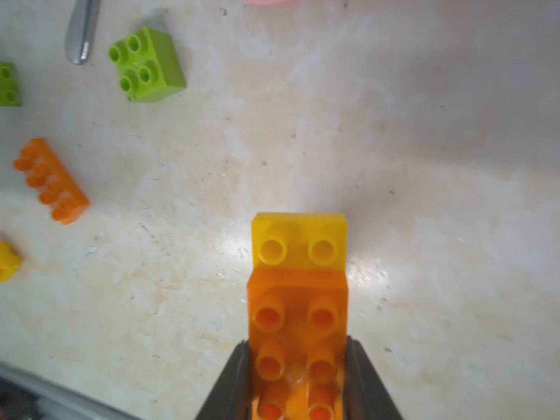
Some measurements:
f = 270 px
If the lime green brick at 143,55 were picked up and set down right beside the small yellow brick at 1,260, would it have moved mostly away from the camera or toward the camera?
A: away from the camera
B: toward the camera

A

Facing the camera, which way do I nudge the orange brick at 49,177 so it gets nearer the lime green brick at 143,55, my right or left?
A: right
B: left

B

Subtracting the camera distance of the lime green brick at 143,55 from that of the small yellow brick at 1,260, is the result negative or positive?
A: positive
B: negative

A

Which side of the small yellow brick at 1,260 needs a block so the lime green brick at 143,55 can't slide sideways into it, left or right, from the camera's view?
A: right
B: left

A

Which way should the camera pan to bring the small yellow brick at 1,260 to the middle of the frame: left or right?
A: right
B: left

B

Suppose a camera move to centre the orange brick at 49,177 is too small. Which side of centre will the orange brick at 49,177 still be on, left or right?
A: left
B: right

A

